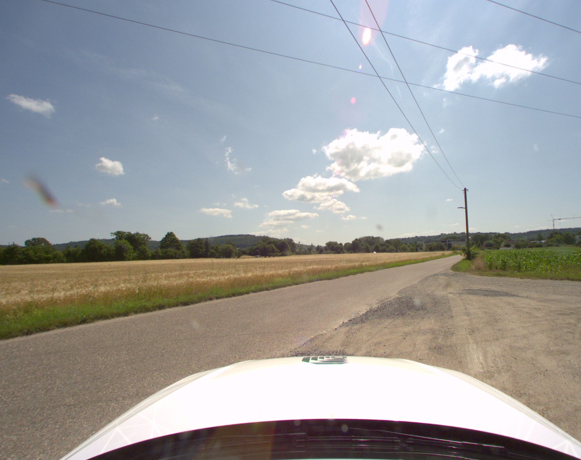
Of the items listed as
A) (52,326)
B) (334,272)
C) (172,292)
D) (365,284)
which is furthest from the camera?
(334,272)

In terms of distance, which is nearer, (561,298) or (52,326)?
(52,326)

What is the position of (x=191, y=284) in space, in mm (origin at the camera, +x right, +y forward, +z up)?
(-3470, 10134, -1925)

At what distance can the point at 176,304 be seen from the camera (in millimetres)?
7933

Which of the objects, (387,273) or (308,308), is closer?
(308,308)

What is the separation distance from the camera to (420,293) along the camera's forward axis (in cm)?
885

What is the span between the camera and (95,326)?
6.02 meters

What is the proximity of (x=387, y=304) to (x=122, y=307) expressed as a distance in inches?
269

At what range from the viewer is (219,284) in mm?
11180

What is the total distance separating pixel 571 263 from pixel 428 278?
8.14 meters

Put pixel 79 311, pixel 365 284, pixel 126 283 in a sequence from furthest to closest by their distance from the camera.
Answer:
pixel 365 284
pixel 126 283
pixel 79 311

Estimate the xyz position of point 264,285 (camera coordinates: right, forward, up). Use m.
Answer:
(-0.97, 10.97, -2.19)

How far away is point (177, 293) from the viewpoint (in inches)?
388

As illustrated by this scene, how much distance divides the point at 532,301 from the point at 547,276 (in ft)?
20.2

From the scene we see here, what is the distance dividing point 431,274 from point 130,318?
586 inches

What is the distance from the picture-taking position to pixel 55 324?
599 centimetres

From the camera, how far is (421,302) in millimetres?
7070

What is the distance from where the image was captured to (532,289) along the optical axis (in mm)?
8483

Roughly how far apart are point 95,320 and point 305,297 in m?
5.26

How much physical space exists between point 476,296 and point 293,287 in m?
6.77

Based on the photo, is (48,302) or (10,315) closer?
(10,315)

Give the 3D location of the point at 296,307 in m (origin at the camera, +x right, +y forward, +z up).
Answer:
(0.19, 7.13, -2.02)

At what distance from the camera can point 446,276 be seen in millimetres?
13369
